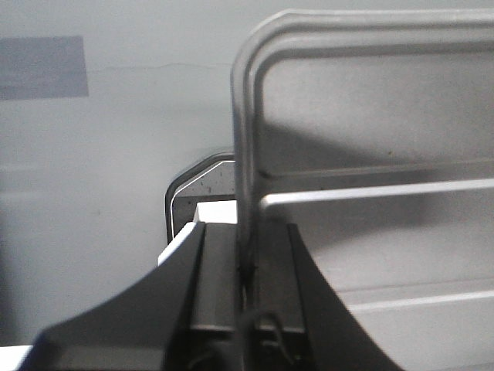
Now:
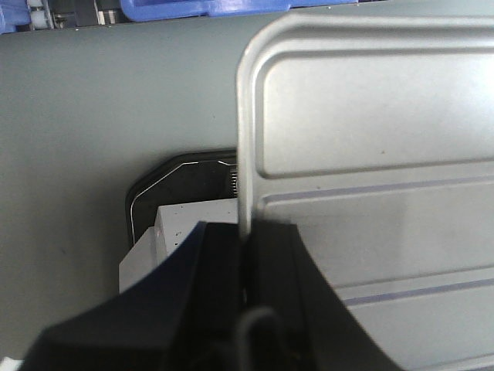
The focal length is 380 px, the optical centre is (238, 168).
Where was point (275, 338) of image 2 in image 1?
on the gripper
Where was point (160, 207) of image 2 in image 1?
[198, 204]
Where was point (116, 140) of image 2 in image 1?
[158, 136]
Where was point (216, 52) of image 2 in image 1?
hidden
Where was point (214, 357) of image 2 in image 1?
on the gripper
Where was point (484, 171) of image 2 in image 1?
out of view
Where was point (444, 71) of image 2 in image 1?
out of view
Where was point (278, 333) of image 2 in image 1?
on the gripper
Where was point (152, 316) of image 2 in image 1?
on the gripper
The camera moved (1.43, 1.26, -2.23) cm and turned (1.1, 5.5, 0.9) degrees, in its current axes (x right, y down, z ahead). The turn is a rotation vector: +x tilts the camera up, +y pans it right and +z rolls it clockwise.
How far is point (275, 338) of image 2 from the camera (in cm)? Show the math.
In image 1: it moves with the camera, so can't triangulate
Depth ~ 7.4 cm
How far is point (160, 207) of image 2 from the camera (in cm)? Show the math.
In image 1: (198, 204)
Lens distortion: small
With the camera's turn undone = (198, 204) rotated by (-1.1, -5.5, -0.9) degrees = (161, 213)
Parallax in y = 213 - 207 = 6 px, too small to triangulate
Depth ~ 83.6 cm
